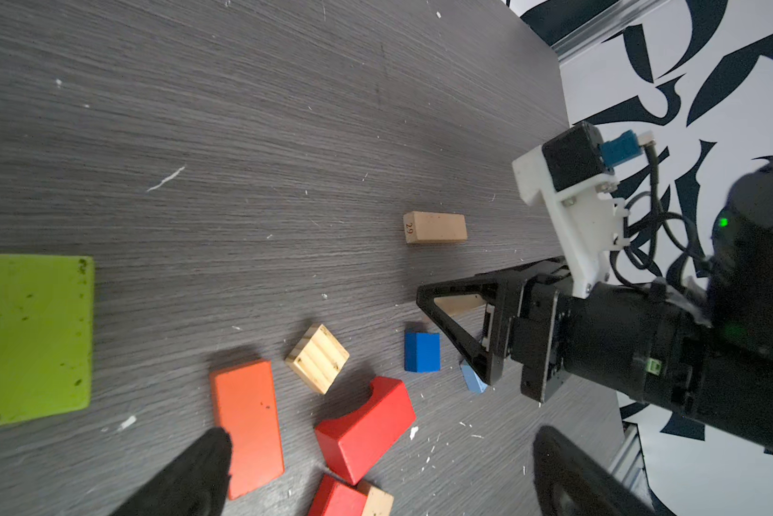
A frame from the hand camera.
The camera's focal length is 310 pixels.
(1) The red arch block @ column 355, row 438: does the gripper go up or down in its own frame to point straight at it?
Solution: Down
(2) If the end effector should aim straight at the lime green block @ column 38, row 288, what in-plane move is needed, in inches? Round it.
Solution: 5 in to the left / 1 in up
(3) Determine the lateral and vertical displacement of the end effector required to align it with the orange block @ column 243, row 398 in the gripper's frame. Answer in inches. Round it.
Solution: 3 in to the left / 2 in down
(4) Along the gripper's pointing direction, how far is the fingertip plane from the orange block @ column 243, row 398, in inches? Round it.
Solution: 2 in
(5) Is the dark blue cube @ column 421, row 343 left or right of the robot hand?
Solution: Right
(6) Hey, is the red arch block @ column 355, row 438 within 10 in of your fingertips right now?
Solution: Yes
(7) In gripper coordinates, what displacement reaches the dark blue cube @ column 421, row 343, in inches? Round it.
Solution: 2 in to the right / 3 in down / 6 in forward
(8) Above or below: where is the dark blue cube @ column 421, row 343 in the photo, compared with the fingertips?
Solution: Above
